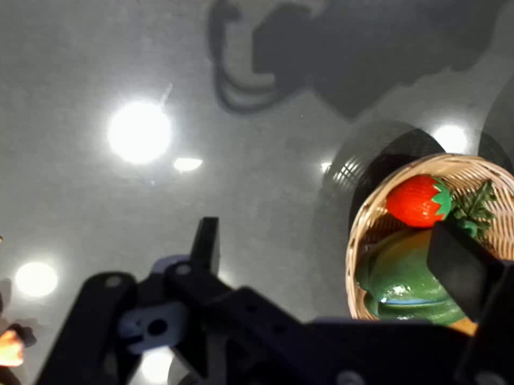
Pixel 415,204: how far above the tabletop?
roughly 1.9 in
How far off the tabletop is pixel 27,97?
roughly 0.0 in
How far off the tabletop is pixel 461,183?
roughly 1.1 in
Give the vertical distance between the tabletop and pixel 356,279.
roughly 2.3 in
